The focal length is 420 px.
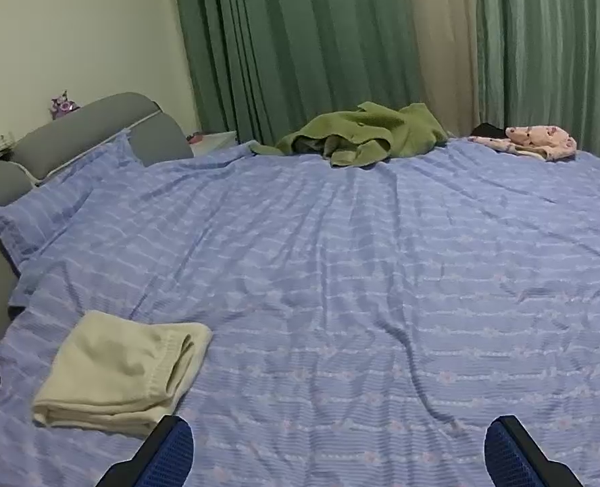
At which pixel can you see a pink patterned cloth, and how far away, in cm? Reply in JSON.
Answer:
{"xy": [542, 140], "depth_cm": 145.2}

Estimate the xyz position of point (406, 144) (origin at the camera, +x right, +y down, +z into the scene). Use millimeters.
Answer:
(389, -377, 1500)

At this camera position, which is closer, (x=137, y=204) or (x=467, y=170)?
(x=137, y=204)

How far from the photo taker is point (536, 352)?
0.601 meters

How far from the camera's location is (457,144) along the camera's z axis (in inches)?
62.31

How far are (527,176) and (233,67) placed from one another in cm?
187.4

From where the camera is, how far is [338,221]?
3.536ft

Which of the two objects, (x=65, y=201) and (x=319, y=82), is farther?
(x=319, y=82)

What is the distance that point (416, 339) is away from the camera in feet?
2.208

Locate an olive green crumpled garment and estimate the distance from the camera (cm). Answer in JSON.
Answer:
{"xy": [367, 134], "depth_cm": 153.2}

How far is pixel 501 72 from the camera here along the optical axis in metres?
2.095

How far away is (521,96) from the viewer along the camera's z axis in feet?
6.916

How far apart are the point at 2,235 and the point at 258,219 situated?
2.524 ft

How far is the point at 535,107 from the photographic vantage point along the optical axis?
6.940 ft

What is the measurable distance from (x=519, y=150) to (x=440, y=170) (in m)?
0.441

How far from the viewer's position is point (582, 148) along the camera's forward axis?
2.162 meters

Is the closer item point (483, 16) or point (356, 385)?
point (356, 385)

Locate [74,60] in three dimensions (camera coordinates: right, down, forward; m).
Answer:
(-1.082, -0.905, 1.652)

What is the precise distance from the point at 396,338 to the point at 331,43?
2.117m
